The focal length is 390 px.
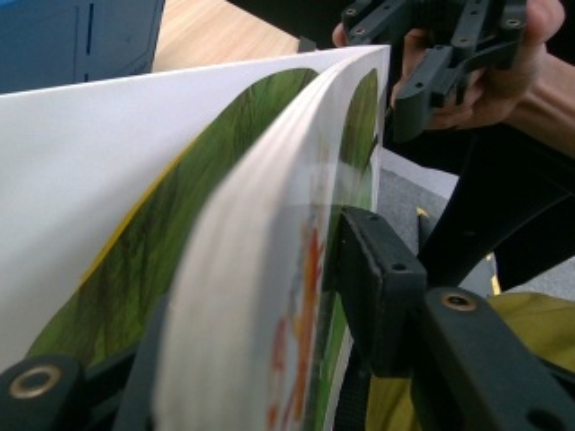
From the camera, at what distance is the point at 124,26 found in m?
0.205

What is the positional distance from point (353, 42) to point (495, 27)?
2.52 inches

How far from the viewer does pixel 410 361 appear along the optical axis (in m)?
0.075

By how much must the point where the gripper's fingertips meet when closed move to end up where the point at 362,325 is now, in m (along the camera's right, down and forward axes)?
(0.013, 0.015, -0.032)

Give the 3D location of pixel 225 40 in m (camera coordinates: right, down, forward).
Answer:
(-0.060, -0.170, 0.374)

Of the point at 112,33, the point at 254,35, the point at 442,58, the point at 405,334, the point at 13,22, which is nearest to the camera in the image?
the point at 405,334

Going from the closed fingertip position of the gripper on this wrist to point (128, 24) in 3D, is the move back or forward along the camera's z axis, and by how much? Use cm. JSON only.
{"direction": "forward", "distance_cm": 9.4}

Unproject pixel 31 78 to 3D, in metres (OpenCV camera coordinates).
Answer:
(-0.103, -0.056, 0.150)

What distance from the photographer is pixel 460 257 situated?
20.61 inches

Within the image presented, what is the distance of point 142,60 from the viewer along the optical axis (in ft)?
0.825

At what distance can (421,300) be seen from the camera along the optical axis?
0.235 ft

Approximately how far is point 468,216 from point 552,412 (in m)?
0.472

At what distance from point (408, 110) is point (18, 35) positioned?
0.150 m

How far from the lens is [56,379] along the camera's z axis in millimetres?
55

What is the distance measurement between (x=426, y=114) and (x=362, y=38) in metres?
0.060

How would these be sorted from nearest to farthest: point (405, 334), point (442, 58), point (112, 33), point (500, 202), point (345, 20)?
point (405, 334), point (442, 58), point (112, 33), point (345, 20), point (500, 202)

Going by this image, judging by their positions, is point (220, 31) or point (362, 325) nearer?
point (362, 325)

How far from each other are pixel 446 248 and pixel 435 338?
50.5 centimetres

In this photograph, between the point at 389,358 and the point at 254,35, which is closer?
the point at 389,358

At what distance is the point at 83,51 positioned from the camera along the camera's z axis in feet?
0.584

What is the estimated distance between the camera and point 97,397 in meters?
0.063

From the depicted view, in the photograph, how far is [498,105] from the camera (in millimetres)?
263

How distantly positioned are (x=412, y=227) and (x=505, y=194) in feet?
3.975

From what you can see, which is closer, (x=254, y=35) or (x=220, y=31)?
(x=220, y=31)

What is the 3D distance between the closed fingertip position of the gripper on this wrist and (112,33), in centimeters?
16.1

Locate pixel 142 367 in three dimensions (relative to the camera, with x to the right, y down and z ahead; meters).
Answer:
(-0.022, 0.023, 0.059)

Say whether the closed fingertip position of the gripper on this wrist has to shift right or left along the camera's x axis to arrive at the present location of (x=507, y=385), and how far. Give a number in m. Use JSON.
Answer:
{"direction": "right", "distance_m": 0.026}
